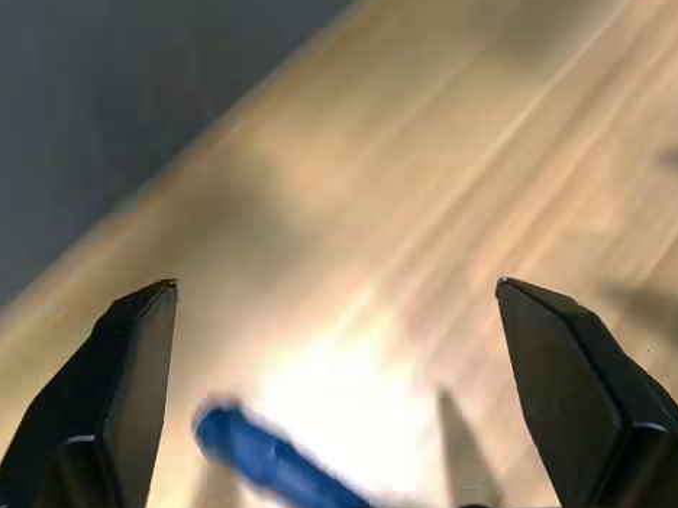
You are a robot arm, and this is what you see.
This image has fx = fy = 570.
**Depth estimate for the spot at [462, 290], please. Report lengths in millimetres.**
From where the picture was taken, the spot at [462, 290] is about 235 millimetres away.

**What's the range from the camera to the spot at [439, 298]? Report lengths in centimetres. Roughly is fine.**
From the viewpoint of this photo, the spot at [439, 298] is 23 centimetres away.

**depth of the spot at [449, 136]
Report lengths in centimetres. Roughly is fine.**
The depth of the spot at [449, 136] is 26 centimetres.

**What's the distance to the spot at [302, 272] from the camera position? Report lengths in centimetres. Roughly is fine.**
The depth of the spot at [302, 272] is 24 centimetres.

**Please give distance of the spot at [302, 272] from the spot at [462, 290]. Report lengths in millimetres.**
The direct distance between the spot at [302, 272] and the spot at [462, 290] works out to 67 millimetres.

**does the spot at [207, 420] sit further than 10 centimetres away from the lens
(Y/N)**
Y

